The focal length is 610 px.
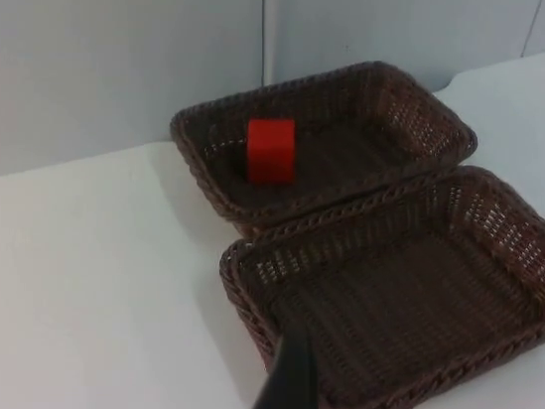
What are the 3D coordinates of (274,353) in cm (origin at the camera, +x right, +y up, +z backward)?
(0.1, -11.2, -45.8)

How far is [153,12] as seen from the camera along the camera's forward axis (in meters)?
0.625

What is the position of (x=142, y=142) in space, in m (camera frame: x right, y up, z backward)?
(-0.156, 0.074, -0.728)

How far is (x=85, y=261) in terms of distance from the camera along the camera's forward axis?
601 millimetres

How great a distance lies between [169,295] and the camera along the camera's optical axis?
57.3cm

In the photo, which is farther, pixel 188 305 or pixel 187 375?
pixel 188 305

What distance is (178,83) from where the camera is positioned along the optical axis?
2.271 ft

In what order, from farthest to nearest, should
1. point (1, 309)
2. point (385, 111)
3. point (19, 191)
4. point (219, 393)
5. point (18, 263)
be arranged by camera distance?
1. point (385, 111)
2. point (19, 191)
3. point (18, 263)
4. point (1, 309)
5. point (219, 393)

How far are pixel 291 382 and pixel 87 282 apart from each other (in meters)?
0.522

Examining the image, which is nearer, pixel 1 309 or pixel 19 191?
pixel 1 309

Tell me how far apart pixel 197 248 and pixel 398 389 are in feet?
0.848

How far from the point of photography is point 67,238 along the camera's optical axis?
62.2 cm

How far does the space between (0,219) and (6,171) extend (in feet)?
0.230

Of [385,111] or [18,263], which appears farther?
[385,111]

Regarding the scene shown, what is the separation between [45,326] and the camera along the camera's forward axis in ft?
1.793

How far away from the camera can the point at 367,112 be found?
74.7 centimetres

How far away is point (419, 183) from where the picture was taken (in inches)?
23.42

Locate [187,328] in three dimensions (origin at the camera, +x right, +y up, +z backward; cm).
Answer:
(-7.7, -11.2, -54.8)

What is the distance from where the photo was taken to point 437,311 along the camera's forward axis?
0.551 meters

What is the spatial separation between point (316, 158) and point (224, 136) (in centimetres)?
10.7

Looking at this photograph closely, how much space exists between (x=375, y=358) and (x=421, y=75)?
45.5cm

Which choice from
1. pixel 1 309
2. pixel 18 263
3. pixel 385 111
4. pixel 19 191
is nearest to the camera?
pixel 1 309

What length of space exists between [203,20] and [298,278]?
0.971ft
